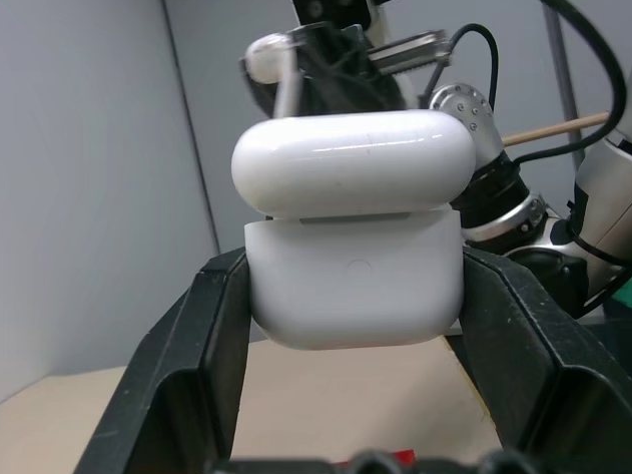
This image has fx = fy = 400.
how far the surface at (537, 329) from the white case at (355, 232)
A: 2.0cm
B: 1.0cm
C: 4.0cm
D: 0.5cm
C
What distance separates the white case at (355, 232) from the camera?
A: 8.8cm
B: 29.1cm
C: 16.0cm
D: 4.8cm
A
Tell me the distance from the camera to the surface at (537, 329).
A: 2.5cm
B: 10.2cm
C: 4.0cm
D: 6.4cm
D
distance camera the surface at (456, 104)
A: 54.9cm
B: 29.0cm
B
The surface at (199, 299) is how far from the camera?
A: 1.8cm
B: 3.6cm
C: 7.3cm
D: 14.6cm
C
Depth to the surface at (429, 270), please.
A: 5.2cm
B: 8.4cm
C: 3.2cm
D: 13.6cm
B
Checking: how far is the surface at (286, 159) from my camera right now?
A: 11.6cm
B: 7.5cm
B
